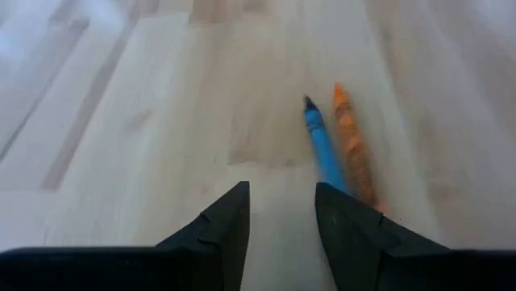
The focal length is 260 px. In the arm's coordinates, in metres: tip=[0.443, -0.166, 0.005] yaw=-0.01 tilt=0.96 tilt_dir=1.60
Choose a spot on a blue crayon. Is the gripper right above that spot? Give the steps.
Blue crayon: at (330, 168)
Spot straight below the gripper: (284, 201)
Gap right in the image ~ 0.021 m
Gap up in the image ~ 0.012 m
Image right, in the arm's axes = (cos(yaw), sin(yaw)) = (cos(-0.01), sin(-0.01)) = (1.000, -0.010)
Image up, in the arm's axes = (-sin(yaw), cos(yaw)) = (0.010, 1.000)
Move = gap right * image right + gap up * image up = 0.021 * (1.000, -0.010) + 0.012 * (0.010, 1.000) = (0.021, 0.012) m
New position = tip + move = (0.443, -0.166) + (0.021, 0.012) = (0.464, -0.154) m
Distance to move = sqrt(0.021**2 + 0.012**2) = 0.024 m
Lined up (within 0.02 m)? 0.024 >= 0.02, so no
